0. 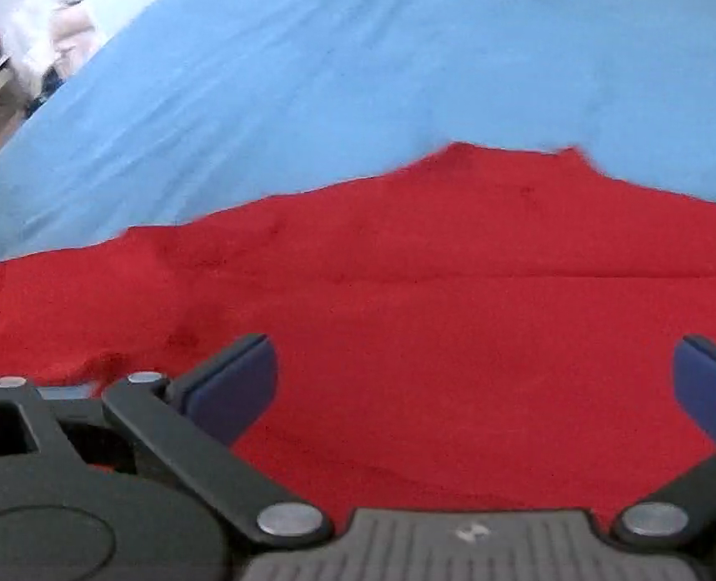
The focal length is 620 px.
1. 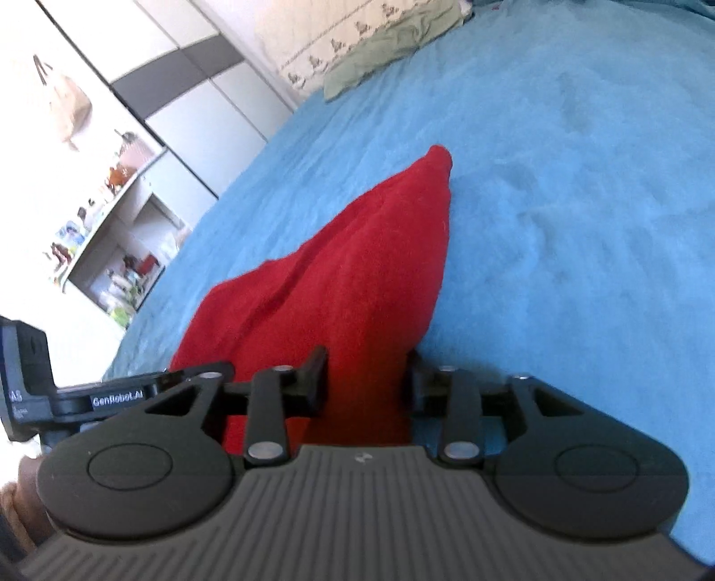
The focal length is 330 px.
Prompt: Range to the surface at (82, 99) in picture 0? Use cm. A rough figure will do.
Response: 75 cm

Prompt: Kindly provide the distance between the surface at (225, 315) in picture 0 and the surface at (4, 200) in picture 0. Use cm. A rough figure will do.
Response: 40 cm

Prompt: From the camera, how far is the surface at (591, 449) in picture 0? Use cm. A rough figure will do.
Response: 30 cm

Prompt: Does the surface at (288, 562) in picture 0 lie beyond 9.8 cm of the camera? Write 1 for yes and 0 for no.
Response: 0

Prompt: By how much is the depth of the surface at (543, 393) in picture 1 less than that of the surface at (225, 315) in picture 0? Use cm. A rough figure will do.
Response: 35 cm

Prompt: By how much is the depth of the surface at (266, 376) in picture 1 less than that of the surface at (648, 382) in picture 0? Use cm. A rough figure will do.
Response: 22 cm

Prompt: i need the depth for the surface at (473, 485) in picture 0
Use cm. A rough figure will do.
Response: 31 cm

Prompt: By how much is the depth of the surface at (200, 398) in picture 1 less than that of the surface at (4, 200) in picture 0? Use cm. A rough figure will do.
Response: 56 cm

